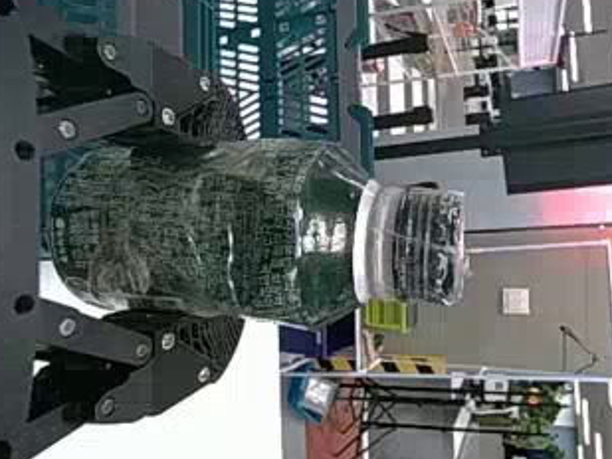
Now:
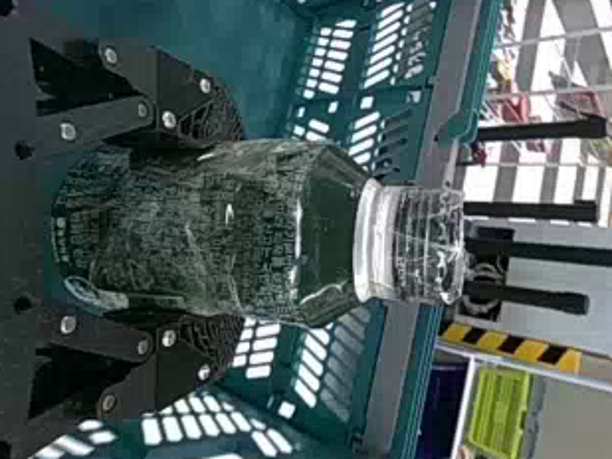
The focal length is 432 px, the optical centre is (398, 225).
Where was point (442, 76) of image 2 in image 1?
[342, 2]
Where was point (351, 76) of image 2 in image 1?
[266, 7]
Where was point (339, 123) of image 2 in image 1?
[266, 45]
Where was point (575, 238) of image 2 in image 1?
[417, 143]
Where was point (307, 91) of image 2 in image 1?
[227, 23]
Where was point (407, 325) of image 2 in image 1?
[356, 160]
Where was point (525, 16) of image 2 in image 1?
out of view
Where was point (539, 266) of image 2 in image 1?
[393, 173]
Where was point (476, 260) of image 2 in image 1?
hidden
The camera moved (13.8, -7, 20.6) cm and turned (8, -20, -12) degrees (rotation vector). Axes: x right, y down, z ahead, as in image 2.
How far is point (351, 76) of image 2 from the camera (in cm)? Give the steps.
Match in image 1: (266, 7)
Lens distortion: small
With the camera's turn undone = (266, 7) rotated by (-8, 20, 12) degrees = (461, 77)
Parallax in x = 461 − 351 = 110 px
Pixels from centre = 461 − 398 = 63 px
Depth = (focal length × move right − pixels from centre × move ahead) ÷ parallax = (432 × 13.8 − 63 × 20.6) ÷ 110 = (5961.6 − 1297.8) ÷ 110 = 4663.8 ÷ 110 = 42.4 cm
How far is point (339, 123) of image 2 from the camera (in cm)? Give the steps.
Match in image 1: (266, 45)
Lens distortion: small
With the camera's turn undone = (266, 45) rotated by (-8, 20, 12) degrees = (453, 110)
Parallax in x = 453 − 339 = 114 px
Pixels from centre = 453 − 398 = 55 px
Depth = (focal length × move right − pixels from centre × move ahead) ÷ parallax = (432 × 13.8 − 55 × 20.6) ÷ 114 = (5961.6 − 1133) ÷ 114 = 4828.6 ÷ 114 = 42.4 cm
